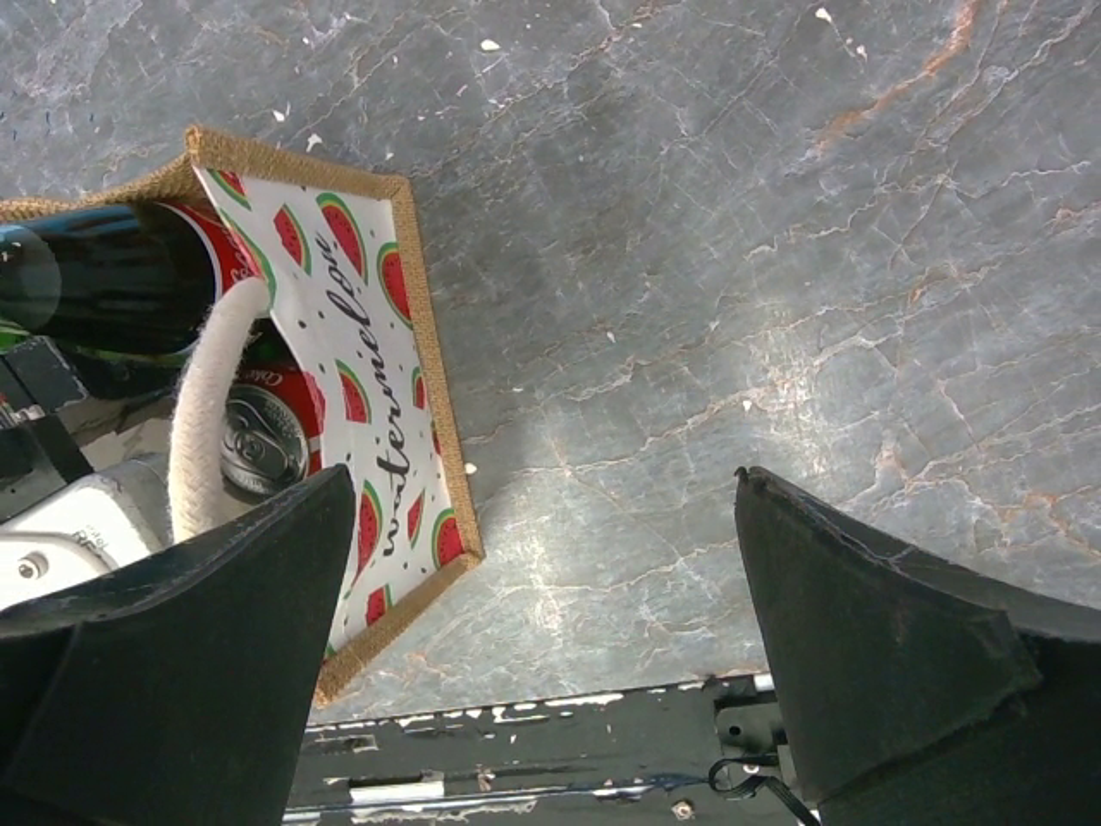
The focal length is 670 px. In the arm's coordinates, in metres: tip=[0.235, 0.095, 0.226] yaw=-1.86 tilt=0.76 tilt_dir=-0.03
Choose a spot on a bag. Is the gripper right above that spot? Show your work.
Bag: pixel (393, 396)
Spot straight below the gripper: (641, 383)
Offset right in the picture ≈ -0.111 m
Offset up in the picture ≈ -0.003 m
Picture right, in the arm's axes = (cos(yaw), sin(yaw)) = (cos(-1.86), sin(-1.86)) = (-0.285, -0.958)
Picture up, in the arm's axes = (-sin(yaw), cos(yaw)) = (0.958, -0.285)
Move = offset right × picture right + offset up × picture up = -0.111 × (-0.285, -0.958) + (-0.003) × (0.958, -0.285) = (0.029, 0.107) m
New position = tip + move = (0.235, 0.095) + (0.029, 0.107) = (0.264, 0.202) m
Distance to move = √(0.029² + 0.107²) = 0.111 m
Lined up (within 0.02 m)? 0.111 ≥ 0.02, so no
